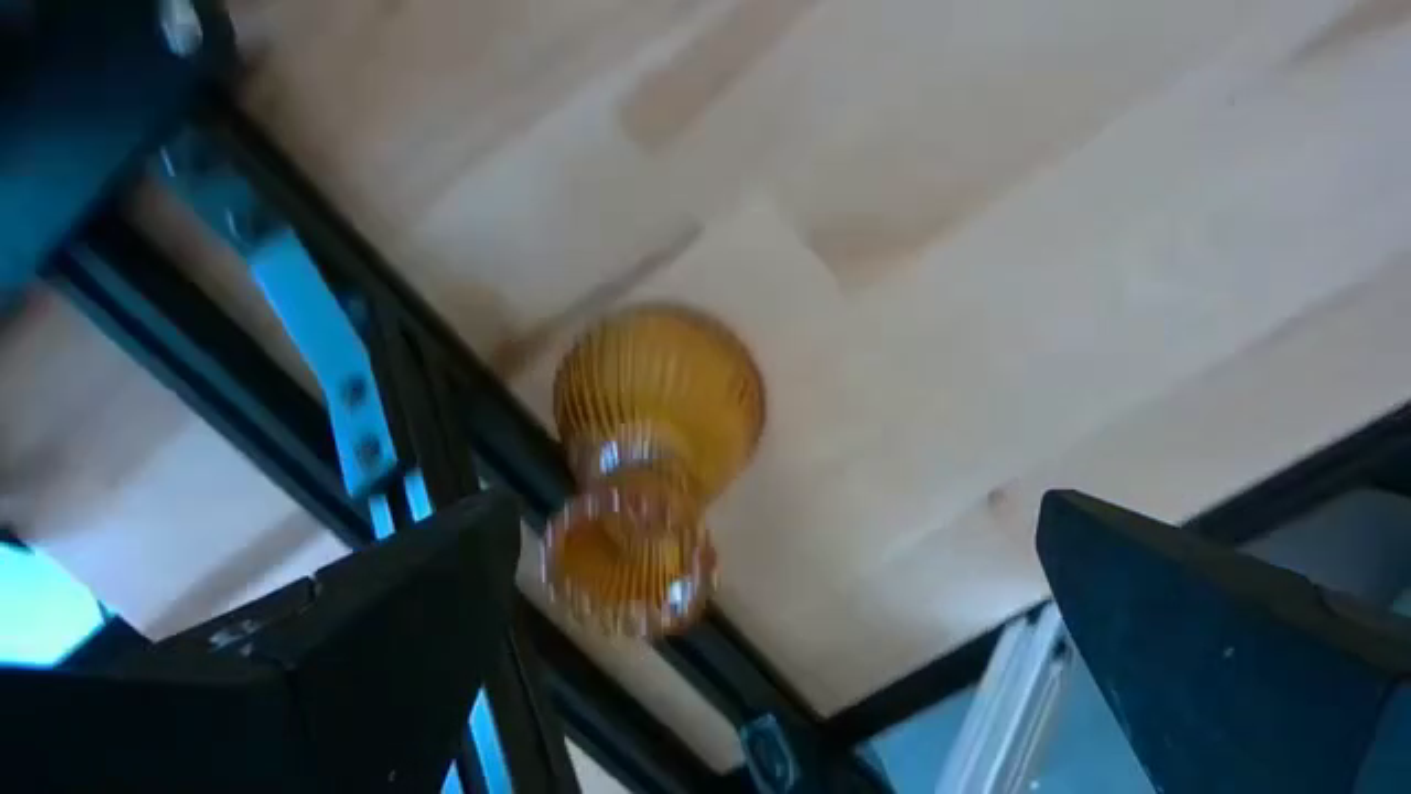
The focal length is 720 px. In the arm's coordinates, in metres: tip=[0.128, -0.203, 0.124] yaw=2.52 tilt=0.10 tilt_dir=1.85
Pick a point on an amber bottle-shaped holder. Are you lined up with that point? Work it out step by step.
Amber bottle-shaped holder: at (658, 387)
Where the gripper would land: (710, 297)
Gap right in the picture ~ -0.018 m
Gap up in the picture ~ -0.023 m
Picture right, in the arm's axes = (cos(yaw), sin(yaw)) = (cos(2.52), sin(2.52)) = (-0.813, 0.582)
Picture up, in the arm's axes = (-sin(yaw), cos(yaw)) = (-0.582, -0.813)
Move = gap right * picture right + gap up * picture up = -0.018 * (-0.813, 0.582) + (-0.023) * (-0.582, -0.813) = (0.028, 0.008) m
Target = tip + move = (0.128, -0.203) + (0.028, 0.008) = (0.156, -0.195) m
Distance to move = sqrt(0.028**2 + 0.008**2) = 0.029 m
Lined up (within 0.02 m)? 0.029 >= 0.02, so no
